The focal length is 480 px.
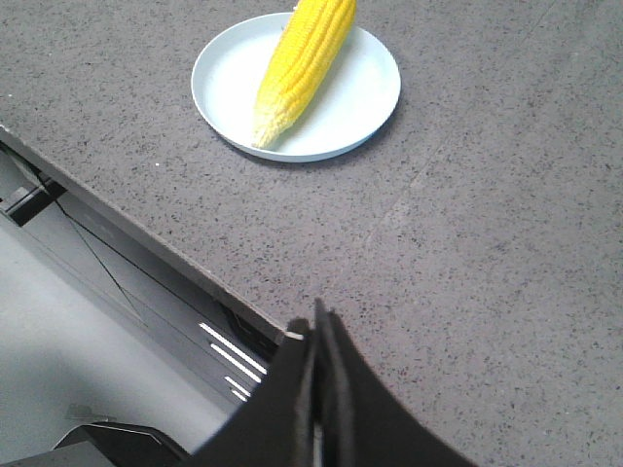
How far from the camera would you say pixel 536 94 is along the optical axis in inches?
17.83

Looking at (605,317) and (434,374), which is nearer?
(434,374)

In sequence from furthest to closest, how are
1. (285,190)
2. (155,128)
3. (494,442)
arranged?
(155,128), (285,190), (494,442)

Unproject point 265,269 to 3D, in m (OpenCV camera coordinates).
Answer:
(-0.031, 0.034, 0.344)

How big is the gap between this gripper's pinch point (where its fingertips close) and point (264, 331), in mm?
230

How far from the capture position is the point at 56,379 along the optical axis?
3.698 ft

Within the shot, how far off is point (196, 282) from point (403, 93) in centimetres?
25.5

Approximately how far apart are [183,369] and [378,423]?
115.5 cm

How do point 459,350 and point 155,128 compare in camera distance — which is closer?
point 459,350

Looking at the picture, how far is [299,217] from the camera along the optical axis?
14.57 inches

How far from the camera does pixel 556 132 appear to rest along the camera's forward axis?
426mm

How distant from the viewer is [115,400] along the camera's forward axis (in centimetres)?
110.3

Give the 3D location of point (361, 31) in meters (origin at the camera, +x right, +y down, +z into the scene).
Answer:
(0.051, -0.184, 0.465)

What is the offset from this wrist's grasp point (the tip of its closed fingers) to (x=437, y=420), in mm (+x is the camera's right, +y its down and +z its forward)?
(75, 88, 176)

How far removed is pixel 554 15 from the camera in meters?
0.522

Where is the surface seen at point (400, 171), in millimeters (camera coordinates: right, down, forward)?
(76, -42, 398)

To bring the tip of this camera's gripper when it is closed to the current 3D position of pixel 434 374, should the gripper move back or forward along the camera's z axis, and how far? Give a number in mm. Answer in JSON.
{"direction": "forward", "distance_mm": 191}

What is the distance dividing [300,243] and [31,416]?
103.7 cm

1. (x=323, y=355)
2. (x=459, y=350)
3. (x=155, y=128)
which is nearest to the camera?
(x=323, y=355)

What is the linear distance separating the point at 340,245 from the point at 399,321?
70 millimetres

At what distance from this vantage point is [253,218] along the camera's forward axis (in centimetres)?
36.8

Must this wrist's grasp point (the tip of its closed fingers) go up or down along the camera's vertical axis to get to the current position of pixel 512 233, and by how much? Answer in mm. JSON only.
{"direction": "up", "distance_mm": 23}

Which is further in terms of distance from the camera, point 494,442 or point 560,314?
point 560,314

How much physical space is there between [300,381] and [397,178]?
1.068 ft

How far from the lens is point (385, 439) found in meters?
0.067

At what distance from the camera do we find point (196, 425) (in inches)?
42.39

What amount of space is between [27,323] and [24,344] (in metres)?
0.056
